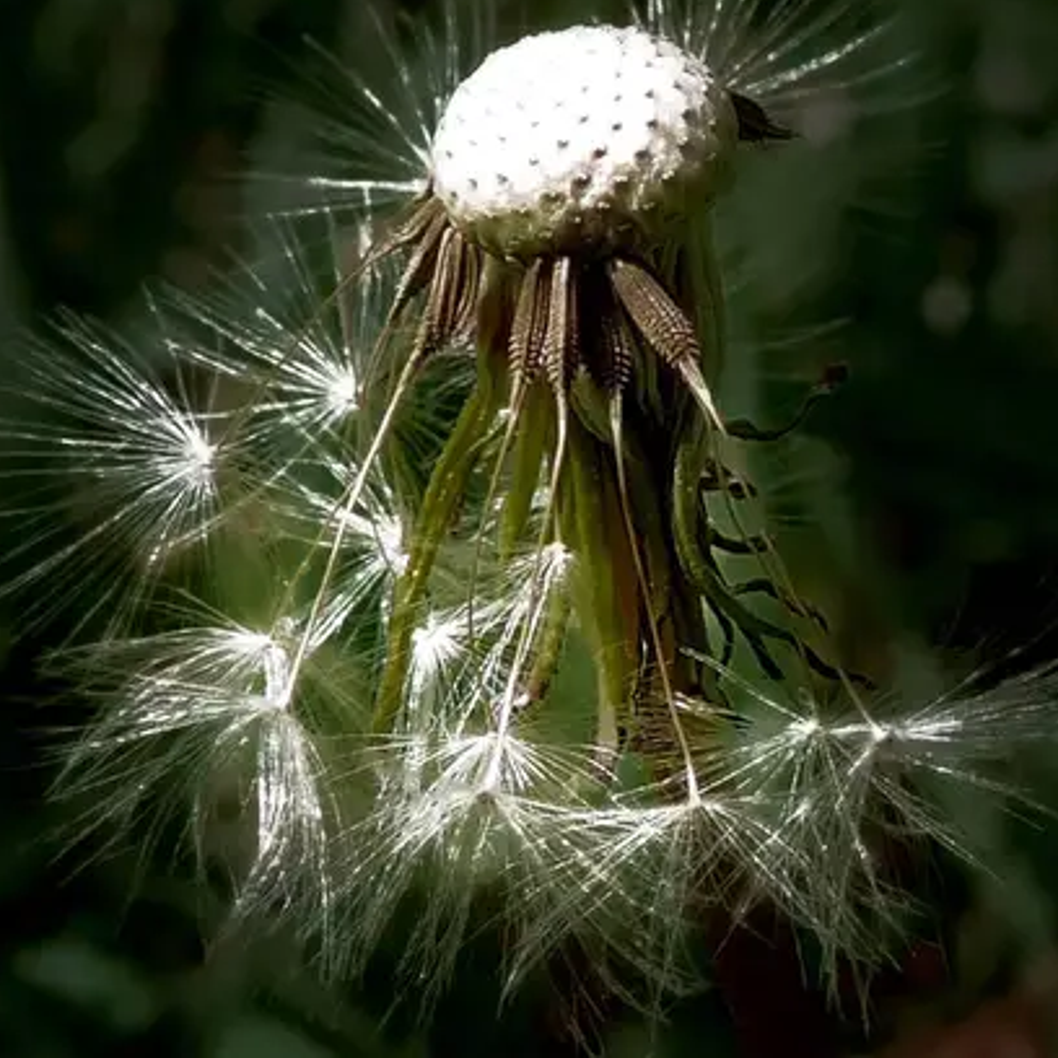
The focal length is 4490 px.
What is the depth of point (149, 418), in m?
0.213
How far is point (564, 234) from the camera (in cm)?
18.1
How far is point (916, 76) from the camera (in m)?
0.248
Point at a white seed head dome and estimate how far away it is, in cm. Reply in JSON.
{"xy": [582, 143], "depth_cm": 18.0}
